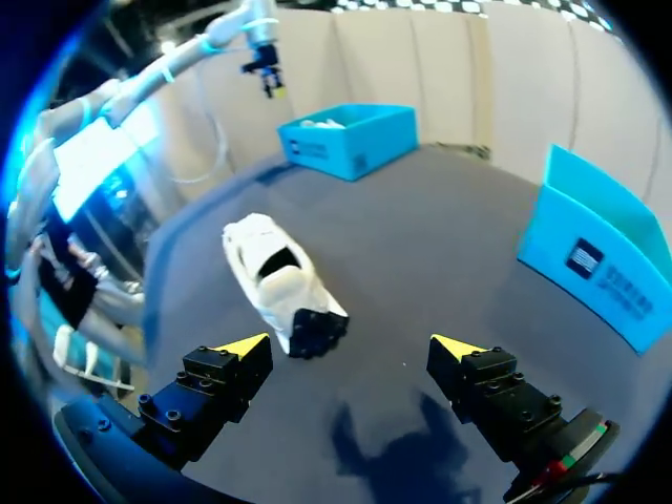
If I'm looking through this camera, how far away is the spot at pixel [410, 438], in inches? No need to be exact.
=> about 7 inches
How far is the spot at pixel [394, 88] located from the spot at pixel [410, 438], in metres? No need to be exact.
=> about 2.68 metres
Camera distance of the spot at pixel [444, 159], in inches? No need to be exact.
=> about 22 inches
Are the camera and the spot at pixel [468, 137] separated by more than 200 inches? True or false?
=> false
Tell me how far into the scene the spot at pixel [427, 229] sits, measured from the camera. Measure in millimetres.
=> about 371 millimetres
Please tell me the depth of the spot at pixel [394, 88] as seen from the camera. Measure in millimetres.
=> about 1859 millimetres
